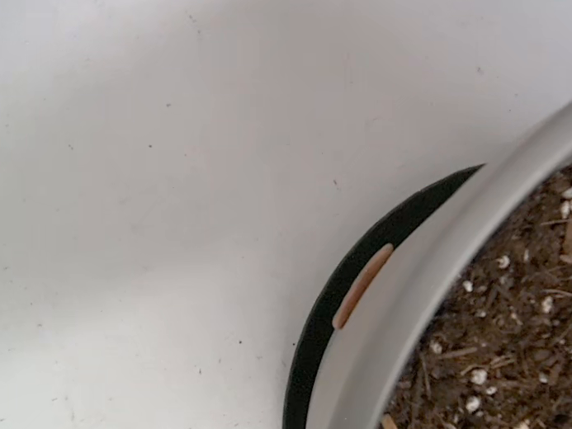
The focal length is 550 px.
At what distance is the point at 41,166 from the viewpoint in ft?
0.869

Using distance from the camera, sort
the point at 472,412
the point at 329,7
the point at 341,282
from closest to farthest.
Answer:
the point at 472,412 → the point at 341,282 → the point at 329,7

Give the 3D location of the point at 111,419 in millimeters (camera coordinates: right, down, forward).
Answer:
(-79, 88, 245)

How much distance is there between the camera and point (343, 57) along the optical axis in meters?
0.267

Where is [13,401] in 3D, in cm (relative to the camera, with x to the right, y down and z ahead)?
(-12.3, 8.0, 24.8)

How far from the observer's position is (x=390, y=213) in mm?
251

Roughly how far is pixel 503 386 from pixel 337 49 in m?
0.171

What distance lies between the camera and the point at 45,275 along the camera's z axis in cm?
25.7

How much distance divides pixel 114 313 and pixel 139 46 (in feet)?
0.382

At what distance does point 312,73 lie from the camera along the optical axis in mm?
267

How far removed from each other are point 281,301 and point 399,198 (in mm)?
70

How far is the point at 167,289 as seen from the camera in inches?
9.97

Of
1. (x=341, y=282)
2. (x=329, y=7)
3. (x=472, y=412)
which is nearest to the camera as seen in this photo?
(x=472, y=412)

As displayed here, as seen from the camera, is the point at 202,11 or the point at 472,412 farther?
the point at 202,11

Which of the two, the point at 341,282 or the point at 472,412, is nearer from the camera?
the point at 472,412

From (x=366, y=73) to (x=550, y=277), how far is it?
14.6cm

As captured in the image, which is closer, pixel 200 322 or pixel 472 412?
pixel 472 412

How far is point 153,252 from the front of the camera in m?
0.256

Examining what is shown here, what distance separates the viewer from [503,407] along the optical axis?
0.476ft

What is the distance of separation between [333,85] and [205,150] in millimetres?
65

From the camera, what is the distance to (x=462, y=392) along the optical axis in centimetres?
14.4

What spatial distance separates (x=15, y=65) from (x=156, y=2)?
2.79 inches

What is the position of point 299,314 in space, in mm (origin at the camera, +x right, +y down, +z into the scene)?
(6, 44, 249)
